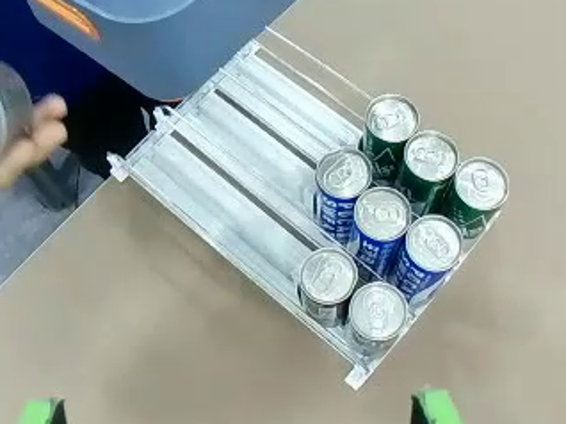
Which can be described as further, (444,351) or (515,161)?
(515,161)

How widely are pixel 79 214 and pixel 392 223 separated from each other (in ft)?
1.246

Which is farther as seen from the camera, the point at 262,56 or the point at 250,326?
the point at 262,56

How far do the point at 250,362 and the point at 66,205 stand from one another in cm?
120.3

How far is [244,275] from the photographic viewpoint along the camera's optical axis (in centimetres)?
70.0

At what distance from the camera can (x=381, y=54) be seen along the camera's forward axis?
0.790m

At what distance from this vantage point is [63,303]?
696 millimetres

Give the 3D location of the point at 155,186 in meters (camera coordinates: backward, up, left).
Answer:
(-0.734, 0.030, 0.147)

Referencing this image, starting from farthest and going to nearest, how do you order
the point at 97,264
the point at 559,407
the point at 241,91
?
the point at 241,91
the point at 97,264
the point at 559,407

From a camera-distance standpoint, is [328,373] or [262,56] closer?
[328,373]

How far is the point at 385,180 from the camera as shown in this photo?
2.190 ft

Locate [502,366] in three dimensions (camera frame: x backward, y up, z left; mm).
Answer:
(-649, -164, -237)

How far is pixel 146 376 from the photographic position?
0.664 meters

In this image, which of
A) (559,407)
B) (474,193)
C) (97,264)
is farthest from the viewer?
(97,264)

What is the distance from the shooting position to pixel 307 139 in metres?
0.745

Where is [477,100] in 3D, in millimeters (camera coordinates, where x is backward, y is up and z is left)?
(-760, 136, -241)

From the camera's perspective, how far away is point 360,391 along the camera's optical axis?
25.58 inches

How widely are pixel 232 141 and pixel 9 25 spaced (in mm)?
303

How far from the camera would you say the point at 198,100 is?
0.769m

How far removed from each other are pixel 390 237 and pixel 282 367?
0.658 feet

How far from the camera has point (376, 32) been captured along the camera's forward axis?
802mm

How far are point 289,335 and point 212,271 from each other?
0.110 m

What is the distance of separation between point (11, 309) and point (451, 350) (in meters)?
0.498
